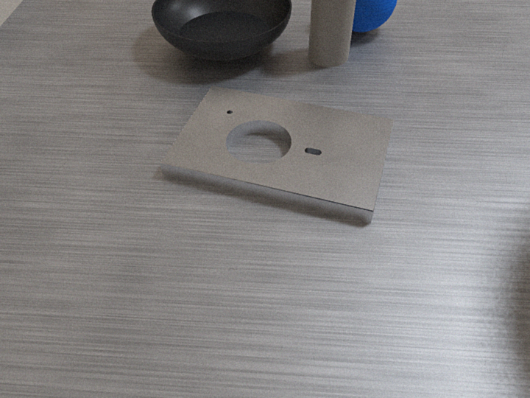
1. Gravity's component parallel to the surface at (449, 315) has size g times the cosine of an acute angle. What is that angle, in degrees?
90
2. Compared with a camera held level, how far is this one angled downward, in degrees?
48
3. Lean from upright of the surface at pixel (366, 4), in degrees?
13
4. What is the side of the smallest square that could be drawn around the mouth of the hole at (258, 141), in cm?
4
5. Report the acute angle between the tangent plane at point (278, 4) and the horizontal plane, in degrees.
62
